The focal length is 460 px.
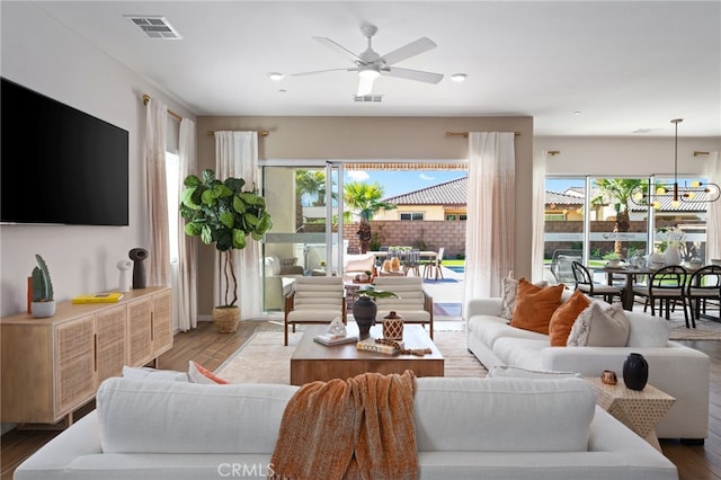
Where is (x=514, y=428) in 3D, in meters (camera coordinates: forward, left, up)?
(1.28, -0.43, -0.53)

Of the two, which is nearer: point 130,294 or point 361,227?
point 130,294

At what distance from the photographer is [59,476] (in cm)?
121

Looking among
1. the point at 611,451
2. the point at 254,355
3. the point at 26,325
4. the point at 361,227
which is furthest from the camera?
the point at 361,227

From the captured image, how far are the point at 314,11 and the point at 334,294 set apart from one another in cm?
301

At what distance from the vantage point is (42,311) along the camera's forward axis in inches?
110

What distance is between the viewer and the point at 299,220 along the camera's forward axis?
6.38 metres

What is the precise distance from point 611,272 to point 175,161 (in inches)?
237

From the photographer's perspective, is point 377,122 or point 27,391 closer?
point 27,391

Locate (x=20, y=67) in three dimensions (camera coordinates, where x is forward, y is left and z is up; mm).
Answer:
(3004, 2233, 1137)

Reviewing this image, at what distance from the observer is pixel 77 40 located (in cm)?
363

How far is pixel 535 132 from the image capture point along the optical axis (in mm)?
7305

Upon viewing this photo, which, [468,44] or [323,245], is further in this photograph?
[323,245]

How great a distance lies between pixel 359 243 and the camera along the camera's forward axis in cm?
1177

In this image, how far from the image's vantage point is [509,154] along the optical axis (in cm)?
619

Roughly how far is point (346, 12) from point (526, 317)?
2820 mm

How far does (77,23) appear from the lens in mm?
3424

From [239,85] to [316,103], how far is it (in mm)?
1048

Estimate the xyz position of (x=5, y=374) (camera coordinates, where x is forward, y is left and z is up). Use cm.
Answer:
(267, 207, -79)

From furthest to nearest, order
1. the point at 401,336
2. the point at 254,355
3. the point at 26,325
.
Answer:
the point at 254,355
the point at 401,336
the point at 26,325

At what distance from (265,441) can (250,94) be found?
467cm

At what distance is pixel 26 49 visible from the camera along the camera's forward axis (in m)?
3.06

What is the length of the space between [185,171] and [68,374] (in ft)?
11.1
